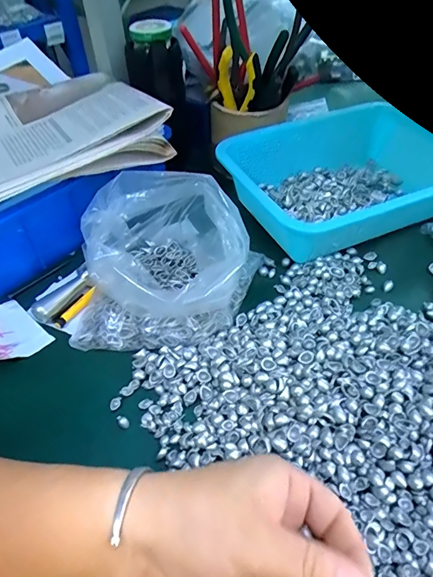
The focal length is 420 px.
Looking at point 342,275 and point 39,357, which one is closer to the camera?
point 39,357

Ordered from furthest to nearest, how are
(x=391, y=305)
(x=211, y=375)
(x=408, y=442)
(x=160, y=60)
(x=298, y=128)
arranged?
(x=298, y=128)
(x=160, y=60)
(x=391, y=305)
(x=211, y=375)
(x=408, y=442)

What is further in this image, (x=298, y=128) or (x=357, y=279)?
(x=298, y=128)

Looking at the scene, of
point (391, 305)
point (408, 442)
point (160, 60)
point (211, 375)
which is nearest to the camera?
point (408, 442)

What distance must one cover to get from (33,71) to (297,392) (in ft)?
1.480

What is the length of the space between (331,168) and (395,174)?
0.270 feet

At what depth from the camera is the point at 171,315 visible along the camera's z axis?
14.26 inches

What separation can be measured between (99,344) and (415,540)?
0.273 m

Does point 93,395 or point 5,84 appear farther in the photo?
point 5,84

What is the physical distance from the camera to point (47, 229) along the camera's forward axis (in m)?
0.425

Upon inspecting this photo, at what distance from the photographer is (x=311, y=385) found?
12.68 inches

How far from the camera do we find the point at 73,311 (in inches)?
15.58

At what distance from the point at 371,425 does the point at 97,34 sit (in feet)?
1.622

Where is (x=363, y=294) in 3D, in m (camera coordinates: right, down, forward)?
(0.144, 0.006, 0.407)

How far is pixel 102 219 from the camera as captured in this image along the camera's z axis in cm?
38.3

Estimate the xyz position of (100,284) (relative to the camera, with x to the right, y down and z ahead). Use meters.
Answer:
(-0.109, -0.004, 0.390)

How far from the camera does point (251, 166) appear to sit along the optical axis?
1.605ft

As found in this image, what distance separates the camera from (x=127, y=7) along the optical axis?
1390 millimetres

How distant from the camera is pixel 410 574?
24.6 cm

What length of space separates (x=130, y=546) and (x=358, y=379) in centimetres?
20.9

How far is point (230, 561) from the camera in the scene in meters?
0.179

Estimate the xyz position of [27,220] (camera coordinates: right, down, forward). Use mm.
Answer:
(-177, -64, 389)

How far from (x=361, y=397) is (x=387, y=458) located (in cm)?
4.6
